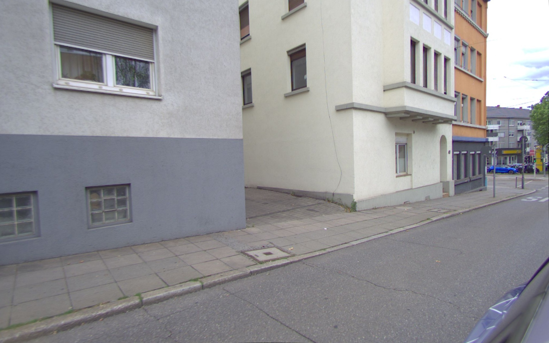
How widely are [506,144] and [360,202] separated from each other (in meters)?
84.6

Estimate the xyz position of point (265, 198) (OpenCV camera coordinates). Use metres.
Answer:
(-0.23, 1.16, 11.25)

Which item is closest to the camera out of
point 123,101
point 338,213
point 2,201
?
point 2,201

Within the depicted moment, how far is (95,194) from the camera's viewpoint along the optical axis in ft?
16.5

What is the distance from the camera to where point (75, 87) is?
15.8 ft

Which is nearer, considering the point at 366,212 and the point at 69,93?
the point at 69,93

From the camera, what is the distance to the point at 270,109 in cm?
1347

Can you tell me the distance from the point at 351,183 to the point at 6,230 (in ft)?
30.0

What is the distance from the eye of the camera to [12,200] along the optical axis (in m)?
4.29

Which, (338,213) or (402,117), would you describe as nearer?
(338,213)

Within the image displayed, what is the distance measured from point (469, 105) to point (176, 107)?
790 inches

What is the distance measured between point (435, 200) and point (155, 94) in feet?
43.3

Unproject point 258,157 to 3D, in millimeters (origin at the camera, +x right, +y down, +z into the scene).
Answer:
(-625, -545, 14395)

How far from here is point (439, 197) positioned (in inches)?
583

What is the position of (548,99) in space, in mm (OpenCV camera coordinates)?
(55988, -13283, 57299)

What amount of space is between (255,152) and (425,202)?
8.22m

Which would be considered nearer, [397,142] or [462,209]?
[462,209]

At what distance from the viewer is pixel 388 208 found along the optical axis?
10.6 meters

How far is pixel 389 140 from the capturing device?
38.2ft

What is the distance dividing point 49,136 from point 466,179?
2096 centimetres

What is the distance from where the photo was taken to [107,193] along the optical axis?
5.11 metres

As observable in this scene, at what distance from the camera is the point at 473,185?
63.5 ft

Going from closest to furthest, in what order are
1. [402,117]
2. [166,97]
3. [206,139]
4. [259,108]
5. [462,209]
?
[166,97]
[206,139]
[462,209]
[402,117]
[259,108]
